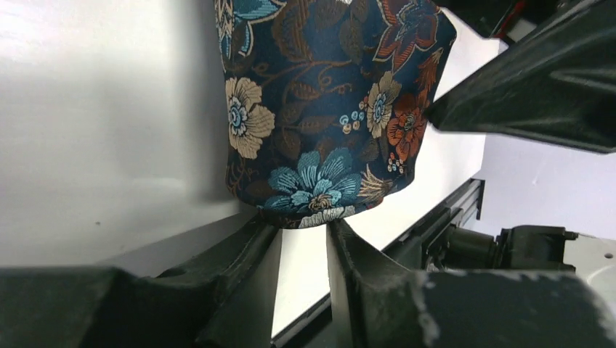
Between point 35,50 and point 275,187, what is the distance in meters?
0.069

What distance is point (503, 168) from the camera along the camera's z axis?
668mm

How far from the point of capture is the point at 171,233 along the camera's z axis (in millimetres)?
112

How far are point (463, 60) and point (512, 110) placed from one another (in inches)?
13.28

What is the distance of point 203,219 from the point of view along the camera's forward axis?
0.122 metres

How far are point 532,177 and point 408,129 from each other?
0.668 metres

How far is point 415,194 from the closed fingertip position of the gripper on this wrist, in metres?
0.216

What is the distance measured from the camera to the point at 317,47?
0.085 m

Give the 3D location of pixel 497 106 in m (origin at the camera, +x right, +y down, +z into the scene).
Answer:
(0.064, -0.024, 0.107)

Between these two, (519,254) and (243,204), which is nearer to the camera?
(243,204)

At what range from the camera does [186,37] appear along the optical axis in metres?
0.105

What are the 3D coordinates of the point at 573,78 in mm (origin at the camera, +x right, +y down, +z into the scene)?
(90, -34, 108)

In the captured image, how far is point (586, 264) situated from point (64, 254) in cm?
44.0

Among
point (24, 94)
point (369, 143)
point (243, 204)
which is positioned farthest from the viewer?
point (243, 204)

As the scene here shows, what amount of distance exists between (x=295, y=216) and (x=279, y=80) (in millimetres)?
43

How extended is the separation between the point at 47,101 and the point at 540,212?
30.88 inches

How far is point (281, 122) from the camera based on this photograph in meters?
0.091

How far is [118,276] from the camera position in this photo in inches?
1.36

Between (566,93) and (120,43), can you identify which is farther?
(566,93)

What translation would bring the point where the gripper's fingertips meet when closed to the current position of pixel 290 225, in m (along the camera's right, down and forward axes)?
(-0.003, 0.000, -0.041)

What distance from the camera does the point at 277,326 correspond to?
17.1cm

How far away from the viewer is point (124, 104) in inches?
3.67

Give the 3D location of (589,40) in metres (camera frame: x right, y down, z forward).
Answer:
(0.085, -0.042, 0.095)

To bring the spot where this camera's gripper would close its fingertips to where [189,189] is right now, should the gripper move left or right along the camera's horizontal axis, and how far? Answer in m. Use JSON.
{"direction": "left", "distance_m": 0.040}

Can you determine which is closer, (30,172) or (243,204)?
(30,172)

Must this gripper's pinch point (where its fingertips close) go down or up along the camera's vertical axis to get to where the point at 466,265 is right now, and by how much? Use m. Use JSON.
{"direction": "down", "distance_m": 0.102}

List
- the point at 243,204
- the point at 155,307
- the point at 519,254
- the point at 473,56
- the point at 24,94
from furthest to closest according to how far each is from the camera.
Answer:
1. the point at 473,56
2. the point at 519,254
3. the point at 243,204
4. the point at 24,94
5. the point at 155,307
